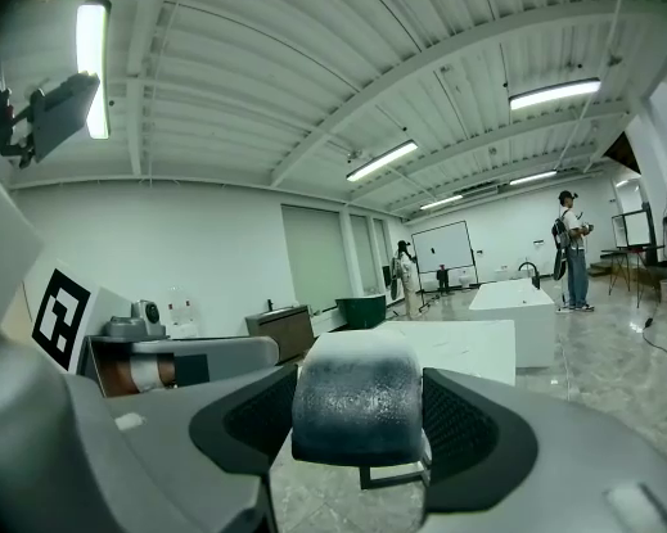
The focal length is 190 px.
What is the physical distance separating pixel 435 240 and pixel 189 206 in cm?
425.3

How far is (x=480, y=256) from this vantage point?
164.08 inches

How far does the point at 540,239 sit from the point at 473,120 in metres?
3.452

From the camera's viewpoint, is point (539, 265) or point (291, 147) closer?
point (291, 147)

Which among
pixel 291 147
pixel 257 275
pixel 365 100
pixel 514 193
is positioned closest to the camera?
pixel 365 100

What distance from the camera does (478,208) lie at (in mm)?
4082

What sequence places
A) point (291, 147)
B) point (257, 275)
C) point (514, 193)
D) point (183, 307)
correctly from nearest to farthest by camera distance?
point (183, 307) < point (291, 147) < point (257, 275) < point (514, 193)

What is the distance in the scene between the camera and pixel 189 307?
2.016 meters

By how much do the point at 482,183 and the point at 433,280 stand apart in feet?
9.310

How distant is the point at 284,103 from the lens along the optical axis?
1.673 m

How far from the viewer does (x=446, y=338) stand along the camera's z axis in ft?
2.189

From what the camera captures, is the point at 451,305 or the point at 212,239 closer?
the point at 212,239

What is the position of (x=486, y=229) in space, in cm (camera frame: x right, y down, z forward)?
(384.0, -100.3, 398.6)

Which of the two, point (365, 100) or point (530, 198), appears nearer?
point (365, 100)

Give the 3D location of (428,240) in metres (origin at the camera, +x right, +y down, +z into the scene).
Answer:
(1.970, -0.557, 3.729)

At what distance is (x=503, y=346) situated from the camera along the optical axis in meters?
0.458

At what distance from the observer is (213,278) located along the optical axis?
2.483 m

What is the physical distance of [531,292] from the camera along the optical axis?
134.3 cm

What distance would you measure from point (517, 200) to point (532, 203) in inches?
15.21

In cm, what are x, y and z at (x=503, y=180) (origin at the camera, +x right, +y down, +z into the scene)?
(399.2, -216.6, 341.4)

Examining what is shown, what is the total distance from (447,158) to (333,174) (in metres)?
1.991

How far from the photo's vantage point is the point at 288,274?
3.256 meters

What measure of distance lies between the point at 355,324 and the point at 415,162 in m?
3.175
